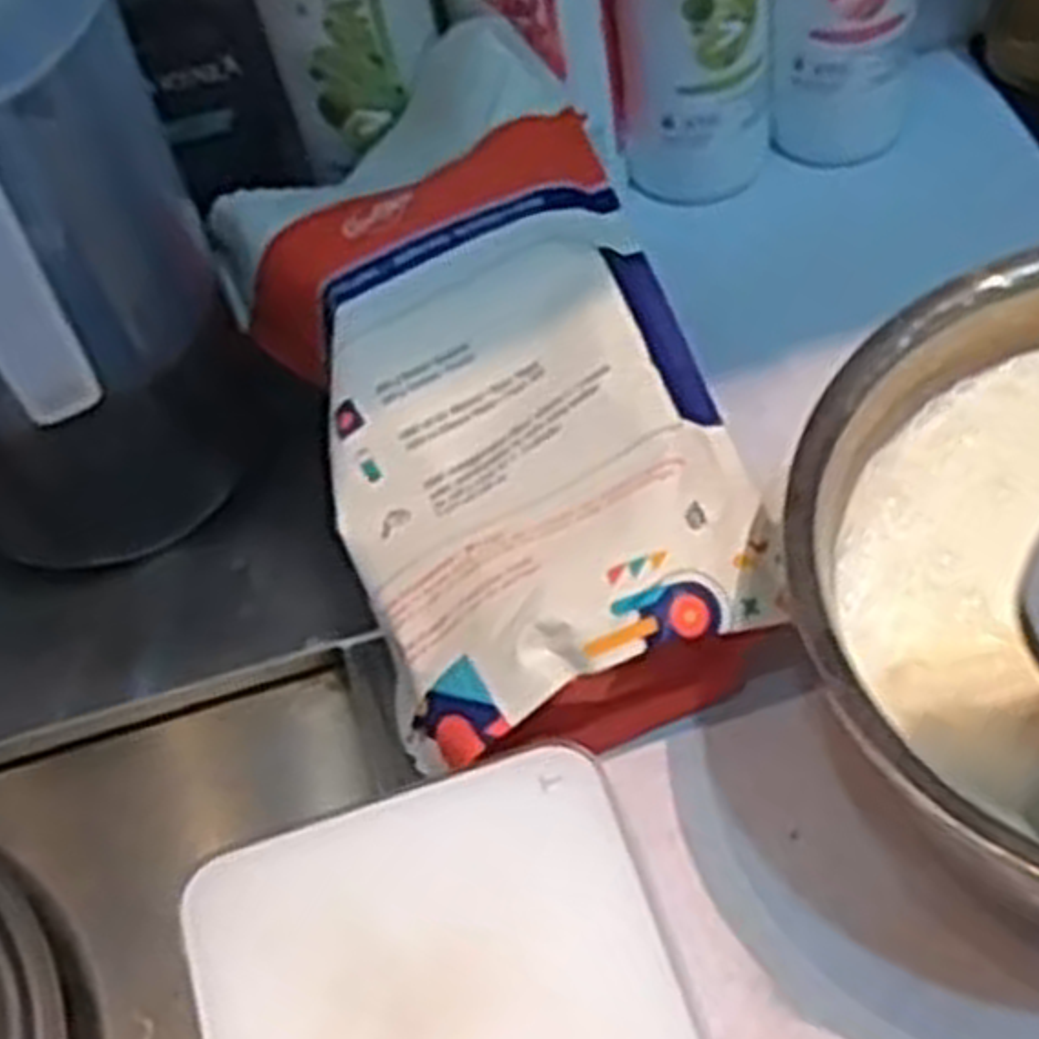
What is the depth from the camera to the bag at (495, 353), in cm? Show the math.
Opposite edges: (442, 34), (704, 710)
Actual span across the line of sight ~ 30.2 cm
Span in the image = sqrt((704 - 442)**2 + (710 - 34)**2) = 725 px
Focal length ~ 1470 px
Distance from the camera = focal length * actual span / span in the image = 1470 * 30.2 / 725 = 61.2 cm
